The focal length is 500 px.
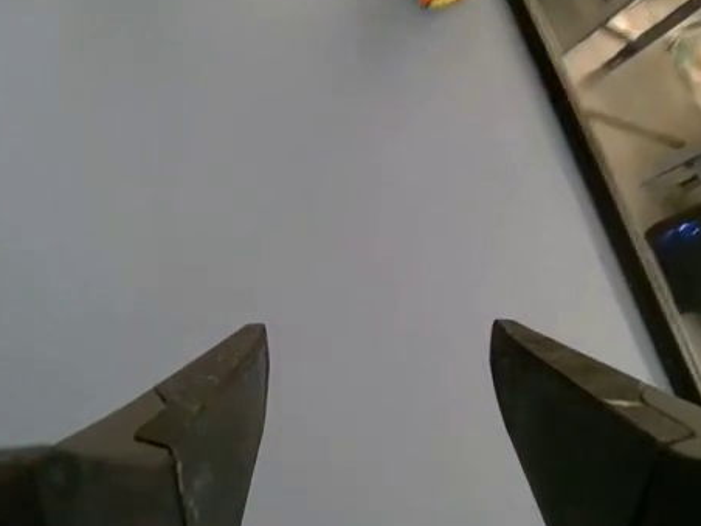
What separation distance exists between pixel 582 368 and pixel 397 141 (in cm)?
26.3

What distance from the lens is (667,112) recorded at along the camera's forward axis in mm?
3754

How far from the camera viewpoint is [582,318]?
367 mm

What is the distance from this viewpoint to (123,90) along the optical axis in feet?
0.740

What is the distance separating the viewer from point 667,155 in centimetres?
338.8

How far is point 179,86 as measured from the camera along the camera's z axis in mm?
244

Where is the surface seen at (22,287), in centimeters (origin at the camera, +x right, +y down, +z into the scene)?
(-11.4, 0.9, 17.1)

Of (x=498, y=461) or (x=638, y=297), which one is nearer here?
(x=498, y=461)

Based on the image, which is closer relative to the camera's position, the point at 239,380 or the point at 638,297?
the point at 239,380

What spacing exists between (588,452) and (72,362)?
6.40 inches

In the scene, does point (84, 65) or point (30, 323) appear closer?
point (30, 323)

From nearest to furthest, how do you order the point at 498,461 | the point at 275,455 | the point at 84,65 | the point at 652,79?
the point at 275,455 < the point at 84,65 < the point at 498,461 < the point at 652,79

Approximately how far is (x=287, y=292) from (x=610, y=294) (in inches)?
11.41

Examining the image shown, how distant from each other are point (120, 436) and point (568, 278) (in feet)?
1.209

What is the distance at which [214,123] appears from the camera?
0.814 ft

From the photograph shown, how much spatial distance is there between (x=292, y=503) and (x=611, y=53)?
13.653 ft

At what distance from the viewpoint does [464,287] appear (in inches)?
12.05

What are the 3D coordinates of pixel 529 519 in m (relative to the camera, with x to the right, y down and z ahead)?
(0.092, 0.132, 0.262)

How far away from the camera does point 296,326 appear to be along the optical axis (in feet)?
0.749

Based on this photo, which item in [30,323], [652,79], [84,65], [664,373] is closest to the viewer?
[30,323]

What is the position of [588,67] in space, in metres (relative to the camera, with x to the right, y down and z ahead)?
(1.515, -1.246, 3.273)

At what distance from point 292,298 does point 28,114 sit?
13.2 cm

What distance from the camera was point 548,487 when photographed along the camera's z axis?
0.085m
